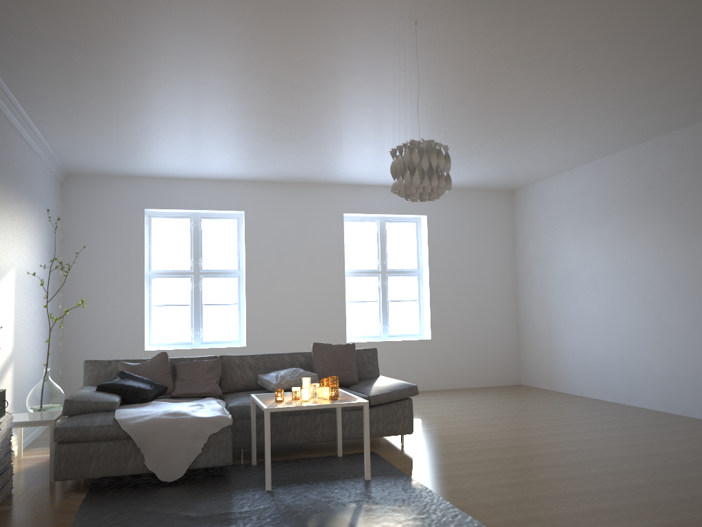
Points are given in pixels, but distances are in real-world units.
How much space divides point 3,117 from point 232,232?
3488mm

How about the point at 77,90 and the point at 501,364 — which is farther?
the point at 501,364

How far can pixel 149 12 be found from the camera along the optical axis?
11.2 ft

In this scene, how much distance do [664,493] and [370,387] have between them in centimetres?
231

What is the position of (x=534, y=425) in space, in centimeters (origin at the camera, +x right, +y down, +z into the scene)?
(170, 141, 563)

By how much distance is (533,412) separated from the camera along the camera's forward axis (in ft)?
20.8

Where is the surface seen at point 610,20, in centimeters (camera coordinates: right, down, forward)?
(156, -151, 365)

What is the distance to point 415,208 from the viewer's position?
8.40m

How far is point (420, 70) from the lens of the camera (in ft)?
14.2

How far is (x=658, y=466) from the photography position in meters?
4.07

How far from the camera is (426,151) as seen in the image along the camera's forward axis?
3446mm

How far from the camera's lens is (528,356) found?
27.9ft

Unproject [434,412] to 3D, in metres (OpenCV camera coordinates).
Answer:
(0.89, 1.48, 6.45)

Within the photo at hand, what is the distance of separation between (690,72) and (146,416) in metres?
4.57

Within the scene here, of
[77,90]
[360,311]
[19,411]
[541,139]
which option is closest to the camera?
[77,90]

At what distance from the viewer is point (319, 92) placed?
15.5ft

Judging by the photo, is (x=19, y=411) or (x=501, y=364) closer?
(x=19, y=411)

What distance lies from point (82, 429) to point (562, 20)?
3.85 meters

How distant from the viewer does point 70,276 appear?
7102 millimetres

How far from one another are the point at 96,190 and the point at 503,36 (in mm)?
5289

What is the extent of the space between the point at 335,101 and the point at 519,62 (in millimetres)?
1469

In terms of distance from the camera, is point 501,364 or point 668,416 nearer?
point 668,416

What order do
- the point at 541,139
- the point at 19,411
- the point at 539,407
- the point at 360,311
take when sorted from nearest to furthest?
the point at 19,411
the point at 541,139
the point at 539,407
the point at 360,311
